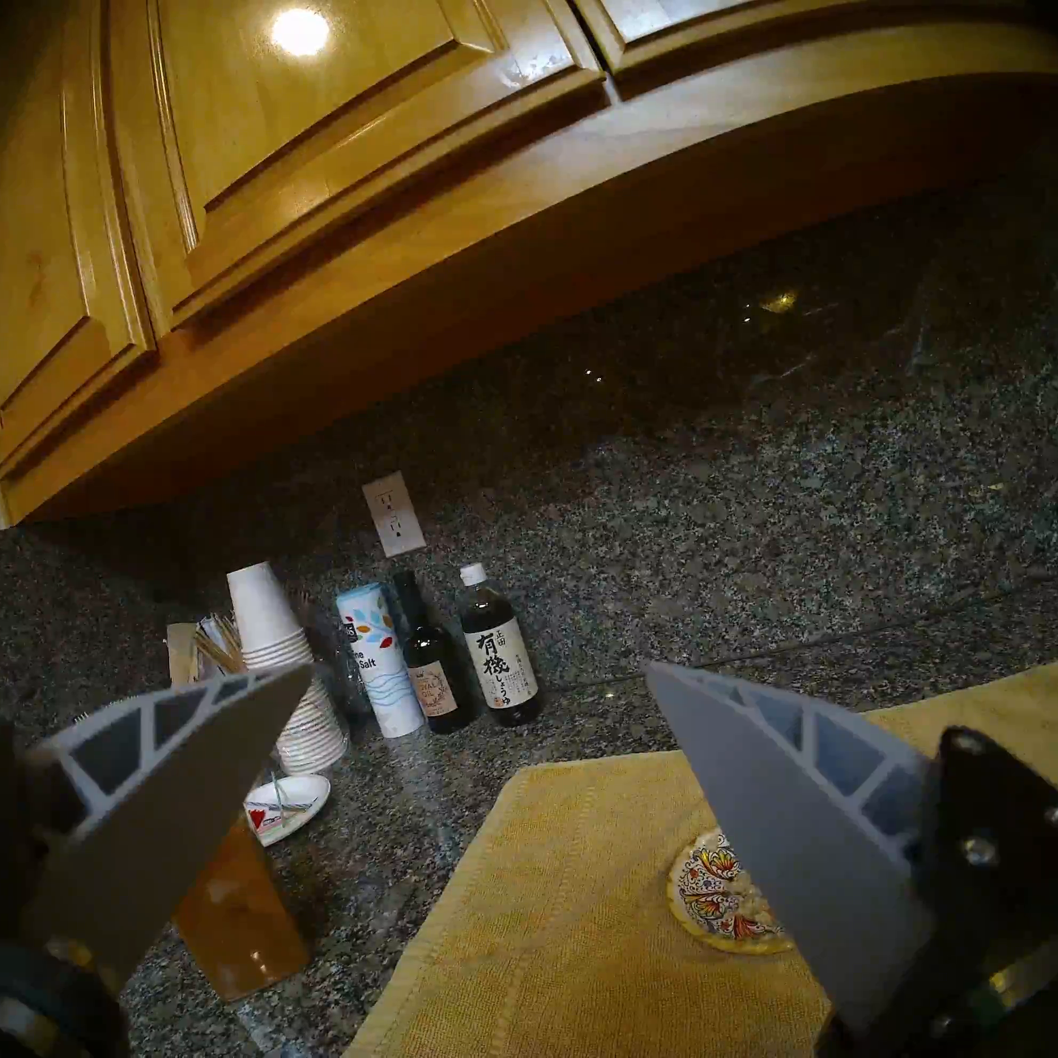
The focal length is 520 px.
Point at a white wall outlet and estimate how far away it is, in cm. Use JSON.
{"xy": [390, 505], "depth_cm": 73.6}
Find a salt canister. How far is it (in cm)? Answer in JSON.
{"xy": [361, 608], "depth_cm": 70.3}
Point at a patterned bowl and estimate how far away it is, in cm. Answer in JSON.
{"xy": [716, 902], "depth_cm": 27.5}
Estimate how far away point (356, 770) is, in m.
0.640
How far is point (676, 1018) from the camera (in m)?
0.213
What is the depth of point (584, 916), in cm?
30.6
